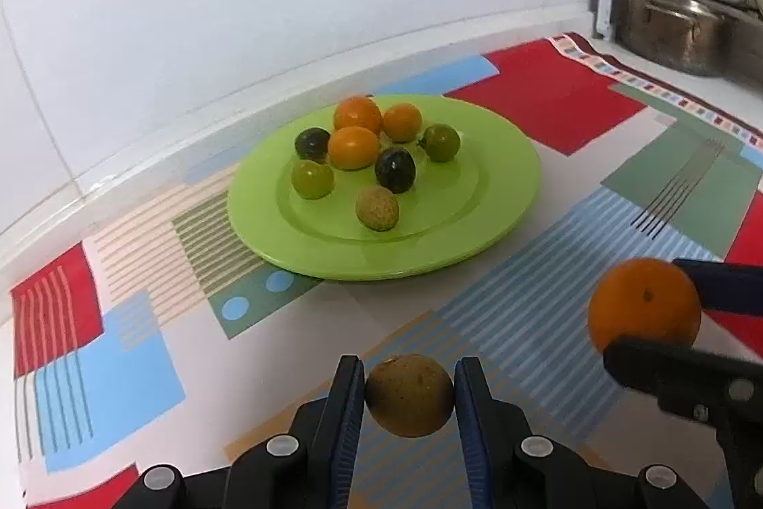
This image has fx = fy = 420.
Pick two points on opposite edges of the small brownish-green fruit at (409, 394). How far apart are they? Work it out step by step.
True size ≈ 2.6 cm
Edge pixels: (409, 353), (409, 438)
Size in the image = 438 - 353 = 85 px
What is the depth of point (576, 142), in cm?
32.2
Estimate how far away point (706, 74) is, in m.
0.46
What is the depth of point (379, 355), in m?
0.20
